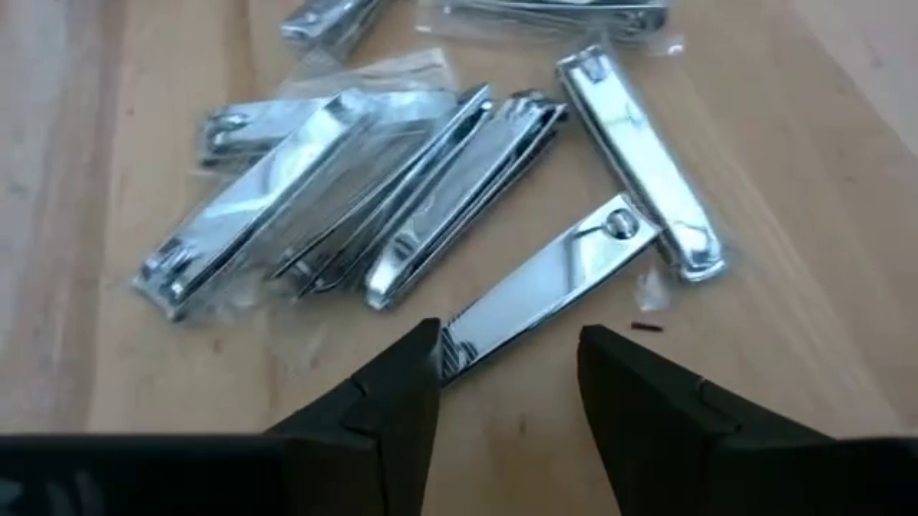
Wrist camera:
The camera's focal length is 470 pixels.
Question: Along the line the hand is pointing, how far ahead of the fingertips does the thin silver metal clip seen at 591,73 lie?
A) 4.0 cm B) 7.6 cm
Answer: A

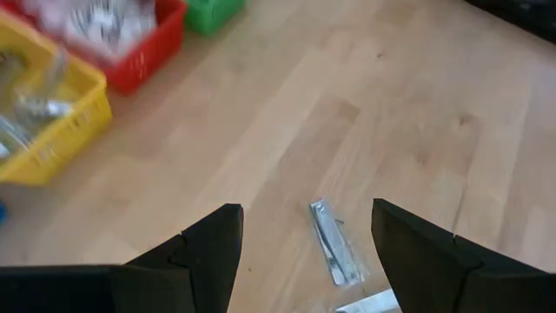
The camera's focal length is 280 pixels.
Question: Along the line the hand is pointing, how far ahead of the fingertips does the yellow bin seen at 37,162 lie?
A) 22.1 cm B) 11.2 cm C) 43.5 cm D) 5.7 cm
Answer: B

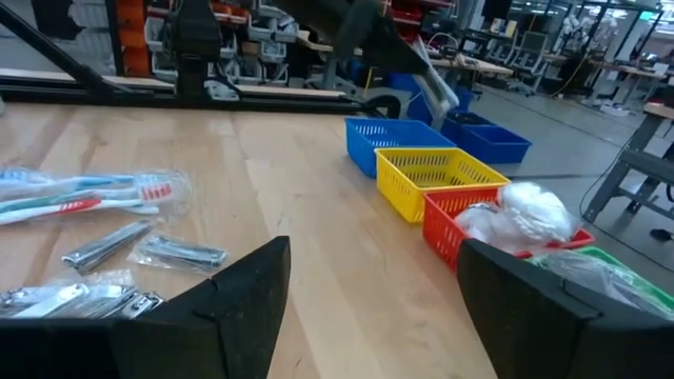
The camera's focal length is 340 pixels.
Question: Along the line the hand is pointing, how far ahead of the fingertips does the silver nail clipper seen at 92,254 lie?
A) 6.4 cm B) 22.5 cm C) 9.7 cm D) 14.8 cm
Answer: D

